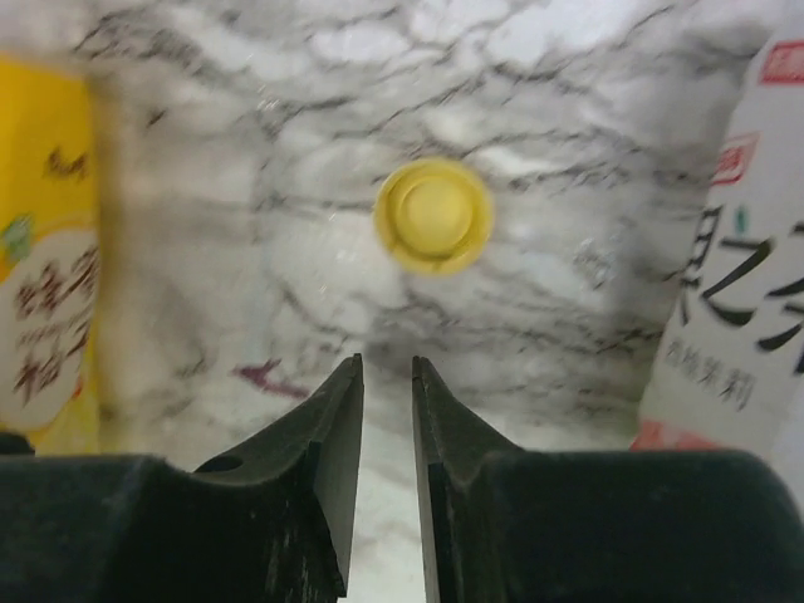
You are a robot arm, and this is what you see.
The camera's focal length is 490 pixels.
the yellow cap, width
3.2 centimeters
Please report the distance between the lens and the yellow cap.
13.4 centimeters
What depth would a depth sensor at the camera report for the yellow plastic bottle at (48, 197)?
12.4 centimeters
The yellow plastic bottle at (48, 197) is how far from the yellow cap at (434, 216)?
10.0 centimeters
